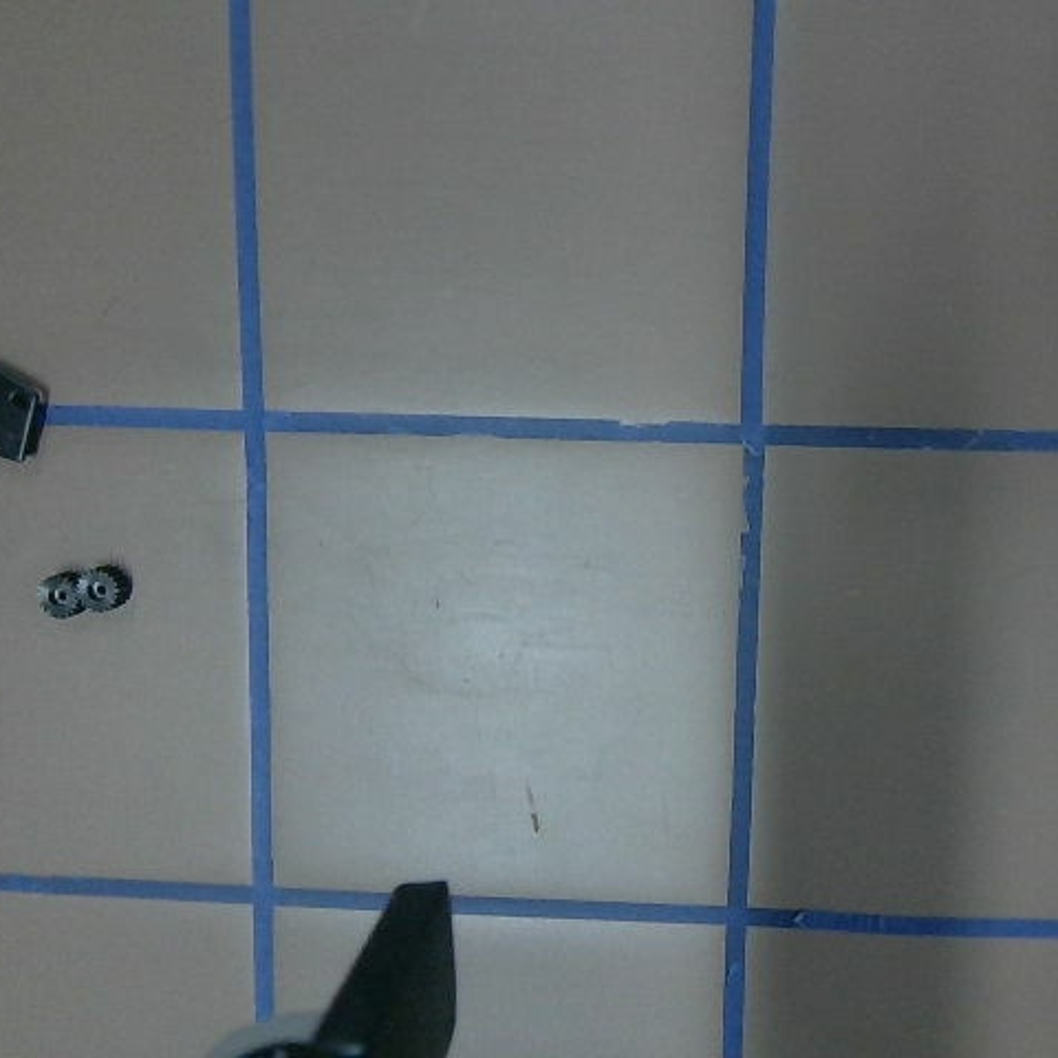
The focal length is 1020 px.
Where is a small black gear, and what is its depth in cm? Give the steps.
Pixel: (102, 589)
Endpoints: (79, 598), (130, 578)
Size in pixels = √((130 - 79)² + (598 - 578)²) = 55 px
True size ≈ 2.5 cm
Depth = focal length · true size / size in pixels = 1020 · 2.5 / 55 = 46.4 cm
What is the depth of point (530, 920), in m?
0.52
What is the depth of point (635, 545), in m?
0.49
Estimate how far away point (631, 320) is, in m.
0.48
